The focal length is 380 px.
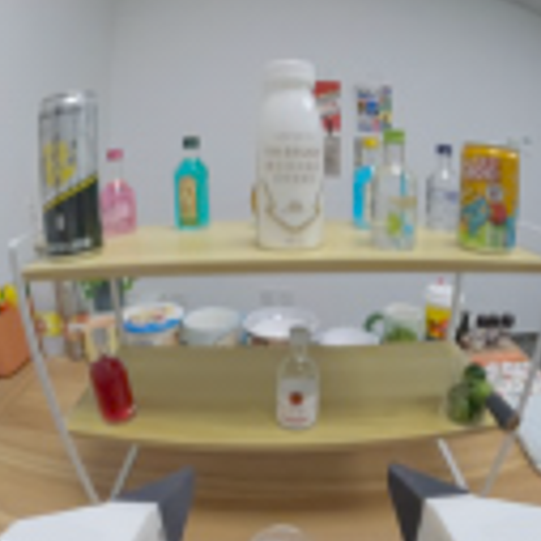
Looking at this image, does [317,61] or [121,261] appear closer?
[121,261]

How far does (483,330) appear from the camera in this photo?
0.756 m

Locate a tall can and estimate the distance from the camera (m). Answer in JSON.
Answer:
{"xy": [70, 172], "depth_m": 0.265}

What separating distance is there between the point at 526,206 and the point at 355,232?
2.338 m

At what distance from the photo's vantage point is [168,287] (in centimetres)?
223.2

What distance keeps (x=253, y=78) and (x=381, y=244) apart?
193.5cm

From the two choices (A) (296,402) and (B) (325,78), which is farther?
(B) (325,78)

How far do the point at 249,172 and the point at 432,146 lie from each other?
1082mm

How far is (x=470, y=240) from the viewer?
282 millimetres

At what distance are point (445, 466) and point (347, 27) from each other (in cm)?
218.2

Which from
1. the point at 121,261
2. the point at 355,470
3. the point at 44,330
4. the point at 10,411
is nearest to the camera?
the point at 121,261

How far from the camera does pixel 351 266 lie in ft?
0.870

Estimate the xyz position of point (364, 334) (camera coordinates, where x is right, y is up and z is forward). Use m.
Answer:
(0.205, -0.138, 0.788)

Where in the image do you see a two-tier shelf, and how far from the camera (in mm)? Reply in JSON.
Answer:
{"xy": [291, 261], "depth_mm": 265}

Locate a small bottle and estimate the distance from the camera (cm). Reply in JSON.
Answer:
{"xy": [300, 381], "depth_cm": 31.3}

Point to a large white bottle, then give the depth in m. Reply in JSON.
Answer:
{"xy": [291, 155], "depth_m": 0.262}

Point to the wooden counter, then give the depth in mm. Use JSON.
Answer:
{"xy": [27, 457], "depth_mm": 445}

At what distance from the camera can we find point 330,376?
421 mm

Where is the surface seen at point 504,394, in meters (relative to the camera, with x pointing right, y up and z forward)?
(0.457, -0.234, 0.593)

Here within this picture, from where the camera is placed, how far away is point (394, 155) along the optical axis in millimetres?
277

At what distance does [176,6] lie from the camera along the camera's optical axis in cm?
176.2

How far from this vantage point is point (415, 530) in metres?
0.088
